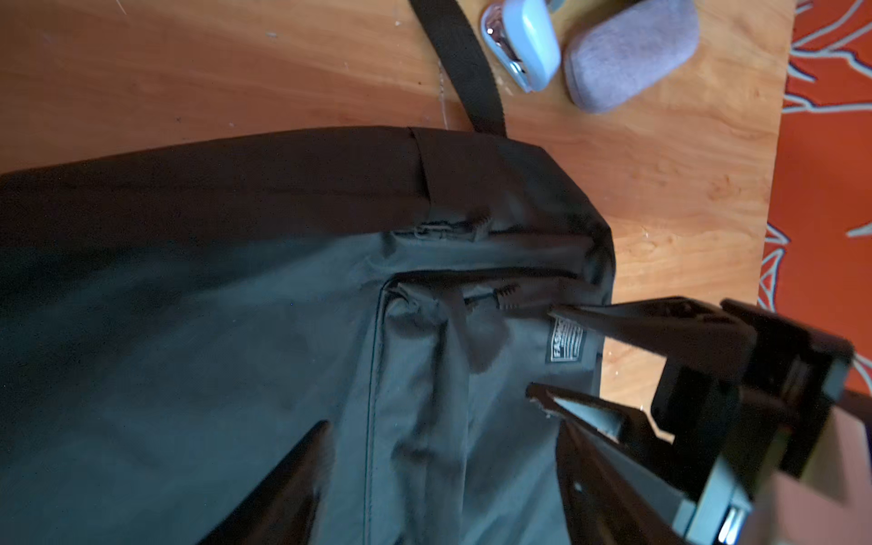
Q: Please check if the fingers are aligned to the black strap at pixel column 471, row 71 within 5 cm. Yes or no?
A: No
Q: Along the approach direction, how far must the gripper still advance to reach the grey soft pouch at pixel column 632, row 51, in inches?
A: Still 8.9 in.
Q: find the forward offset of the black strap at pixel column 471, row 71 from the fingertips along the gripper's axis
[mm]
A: 190 mm in the pointing direction.
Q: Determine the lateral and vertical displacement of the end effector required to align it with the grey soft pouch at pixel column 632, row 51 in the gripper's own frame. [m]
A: Move the gripper 0.158 m right and 0.121 m up.
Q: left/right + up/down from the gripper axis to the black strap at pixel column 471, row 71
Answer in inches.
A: The in-plane displacement from the gripper axis to the black strap at pixel column 471, row 71 amounts to 1.0 in right and 4.2 in up.
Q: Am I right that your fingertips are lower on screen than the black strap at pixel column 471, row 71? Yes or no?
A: Yes.
